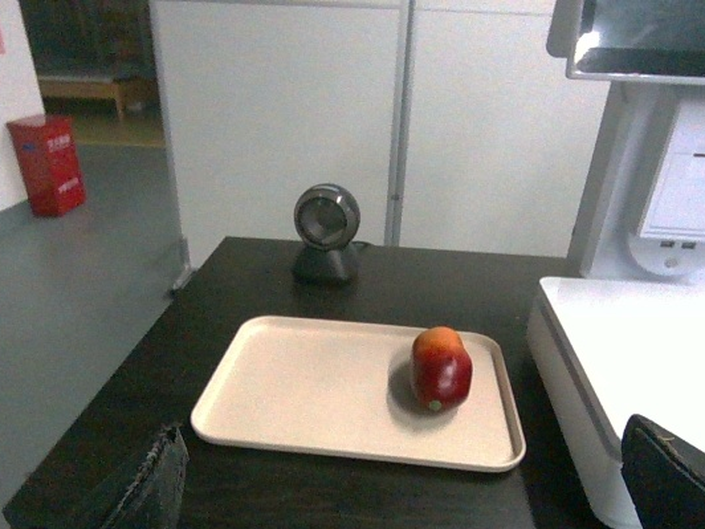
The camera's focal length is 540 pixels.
Compared to 2 cm, is the mango at x=441, y=367 wider? Yes or no?
Yes.
How far into the scene is the mango at x=441, y=367, counting from the camera?
49.3 cm.
